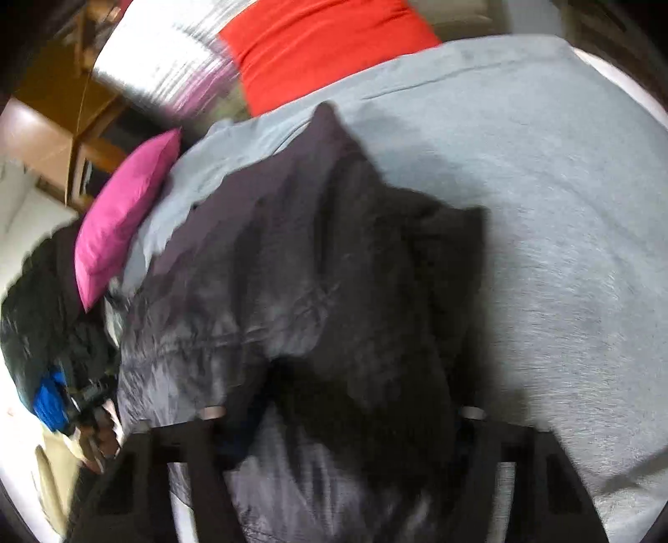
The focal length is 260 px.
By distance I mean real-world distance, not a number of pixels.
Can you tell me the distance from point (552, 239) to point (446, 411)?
0.090m

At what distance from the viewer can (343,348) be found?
0.099m

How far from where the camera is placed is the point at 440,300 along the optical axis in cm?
10.4

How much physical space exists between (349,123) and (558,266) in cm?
20.0

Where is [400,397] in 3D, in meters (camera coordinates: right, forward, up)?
(0.022, 0.083, -0.036)

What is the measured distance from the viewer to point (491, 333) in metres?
0.094

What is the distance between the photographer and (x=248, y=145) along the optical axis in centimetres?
27.8

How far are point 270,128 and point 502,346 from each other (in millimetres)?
337

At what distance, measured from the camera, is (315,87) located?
0.855ft

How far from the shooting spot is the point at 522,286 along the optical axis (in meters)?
0.090

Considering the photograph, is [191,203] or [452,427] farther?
[191,203]

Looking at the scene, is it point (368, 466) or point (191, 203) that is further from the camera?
point (191, 203)

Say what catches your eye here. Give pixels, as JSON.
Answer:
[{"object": "magenta pillow", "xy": [121, 217]}, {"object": "blanket", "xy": [563, 208]}, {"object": "red pillow", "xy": [326, 45]}]

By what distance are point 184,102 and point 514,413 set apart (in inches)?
33.52

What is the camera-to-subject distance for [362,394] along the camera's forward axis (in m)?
0.089

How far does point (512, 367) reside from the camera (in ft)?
0.274

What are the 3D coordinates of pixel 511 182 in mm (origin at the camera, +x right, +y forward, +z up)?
(93, 105, 60)

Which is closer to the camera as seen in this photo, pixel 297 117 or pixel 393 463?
pixel 393 463
